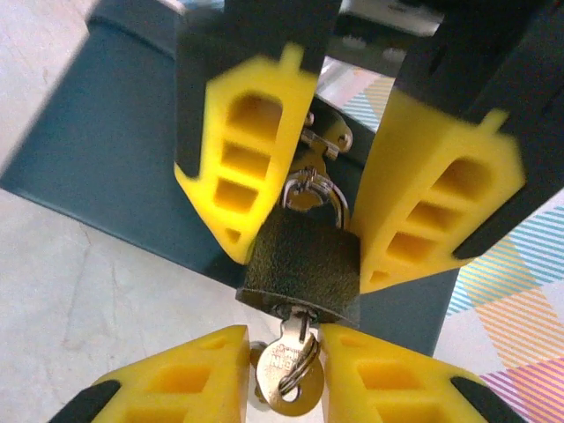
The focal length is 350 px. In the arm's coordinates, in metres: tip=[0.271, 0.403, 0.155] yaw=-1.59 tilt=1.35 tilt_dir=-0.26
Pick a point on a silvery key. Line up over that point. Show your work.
Silvery key: at (286, 383)
Going straight down, the gripper lands at: (283, 343)
Offset right in the picture ~ -0.002 m
Offset up in the picture ~ -0.011 m
Picture right, in the arm's axes = (cos(yaw), sin(yaw)) = (cos(-1.59), sin(-1.59)) = (-0.019, -1.000)
Picture up, in the arm's axes = (-sin(yaw), cos(yaw)) = (1.000, -0.019)
Move = offset right * picture right + offset up * picture up = -0.002 * (-0.019, -1.000) + (-0.011) * (1.000, -0.019) = (-0.011, 0.002) m
New position = tip + move = (0.271, 0.403) + (-0.011, 0.002) = (0.260, 0.405) m
Length of the move = sqrt((-0.011)**2 + 0.002**2) = 0.011 m
Lined up before the move (within 0.02 m)? 0.011 < 0.02, so yes
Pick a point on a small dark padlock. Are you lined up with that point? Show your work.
Small dark padlock: at (303, 264)
Going straight down, the gripper lands at: (283, 343)
Offset right in the picture ~ -0.011 m (measured parallel to the ground, though from here the point appears right of the landing spot)
Offset up in the picture ~ 0.012 m
Picture right, in the arm's axes = (cos(yaw), sin(yaw)) = (cos(-1.59), sin(-1.59)) = (-0.019, -1.000)
Picture up, in the arm's axes = (-sin(yaw), cos(yaw)) = (1.000, -0.019)
Move = offset right * picture right + offset up * picture up = -0.011 * (-0.019, -1.000) + 0.012 * (1.000, -0.019) = (0.012, 0.011) m
New position = tip + move = (0.271, 0.403) + (0.012, 0.011) = (0.283, 0.414) m
Length of the move = sqrt(0.012**2 + 0.011**2) = 0.016 m
Lined up (within 0.02 m)? 0.016 < 0.02, so yes
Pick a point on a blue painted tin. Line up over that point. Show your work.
Blue painted tin: at (115, 159)
Going straight down, the gripper lands at: (283, 343)
Offset right in the picture ~ -0.056 m
Offset up in the picture ~ 0.047 m
Picture right, in the arm's axes = (cos(yaw), sin(yaw)) = (cos(-1.59), sin(-1.59)) = (-0.019, -1.000)
Picture up, in the arm's axes = (-sin(yaw), cos(yaw)) = (1.000, -0.019)
Move = offset right * picture right + offset up * picture up = -0.056 * (-0.019, -1.000) + 0.047 * (1.000, -0.019) = (0.048, 0.055) m
New position = tip + move = (0.271, 0.403) + (0.048, 0.055) = (0.319, 0.458) m
Length of the move = sqrt(0.048**2 + 0.055**2) = 0.073 m
Lined up before the move (within 0.02 m)? 0.073 >= 0.02, so no
